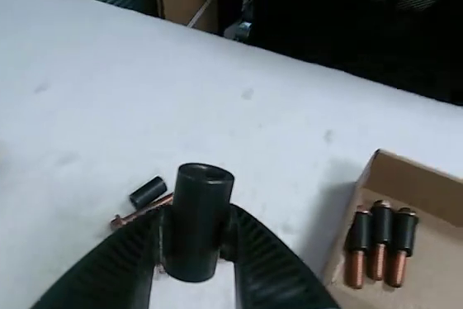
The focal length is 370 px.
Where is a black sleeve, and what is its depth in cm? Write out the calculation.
Location: (200, 192)
Endpoints: (171, 216), (223, 230)
Span in pixels = sqrt((223 - 171)^2 + (230 - 216)^2) = 54 px
Physical span ≈ 1.9 cm
Depth = focal length * physical span / span in pixels = 370 * 1.9 / 54 = 13.0 cm
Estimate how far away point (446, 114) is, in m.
0.448
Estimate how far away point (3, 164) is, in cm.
37.1
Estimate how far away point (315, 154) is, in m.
0.399
